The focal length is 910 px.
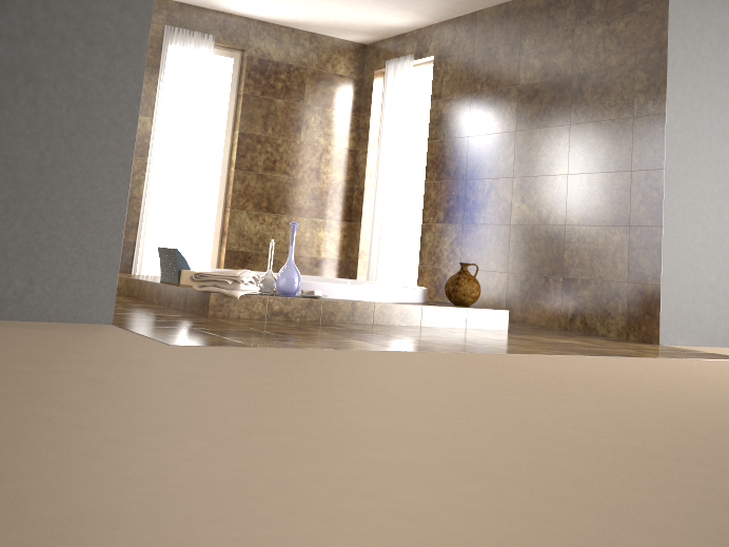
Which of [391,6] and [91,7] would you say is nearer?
[91,7]

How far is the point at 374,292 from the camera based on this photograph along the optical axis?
5.47 m

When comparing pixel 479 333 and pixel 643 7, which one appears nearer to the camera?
pixel 479 333

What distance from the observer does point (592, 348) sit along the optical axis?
490 centimetres

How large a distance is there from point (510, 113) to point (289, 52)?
2546 mm

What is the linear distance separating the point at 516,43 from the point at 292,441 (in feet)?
18.6

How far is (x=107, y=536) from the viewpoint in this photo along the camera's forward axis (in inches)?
45.3

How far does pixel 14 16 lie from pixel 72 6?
24 cm

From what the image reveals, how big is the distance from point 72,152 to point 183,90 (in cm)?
431

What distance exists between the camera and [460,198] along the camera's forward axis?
7434mm

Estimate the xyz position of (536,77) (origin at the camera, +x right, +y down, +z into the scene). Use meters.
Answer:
(1.30, -1.46, 6.70)

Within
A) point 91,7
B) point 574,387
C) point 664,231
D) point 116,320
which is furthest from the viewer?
point 664,231

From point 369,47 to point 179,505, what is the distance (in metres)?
7.96

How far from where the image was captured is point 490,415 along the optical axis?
2.32 meters

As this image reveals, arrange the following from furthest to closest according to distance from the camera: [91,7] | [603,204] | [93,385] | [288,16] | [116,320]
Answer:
1. [288,16]
2. [603,204]
3. [116,320]
4. [91,7]
5. [93,385]

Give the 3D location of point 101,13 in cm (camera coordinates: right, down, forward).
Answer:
(-113, -111, 380)

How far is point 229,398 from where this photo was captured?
7.36ft

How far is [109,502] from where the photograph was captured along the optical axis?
1.30 meters

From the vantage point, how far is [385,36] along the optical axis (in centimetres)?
851

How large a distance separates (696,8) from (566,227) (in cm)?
172

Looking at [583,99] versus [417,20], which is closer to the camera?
[583,99]

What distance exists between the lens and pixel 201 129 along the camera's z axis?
8.06m

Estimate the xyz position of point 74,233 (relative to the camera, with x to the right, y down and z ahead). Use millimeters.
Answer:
(-1200, -170, 3816)
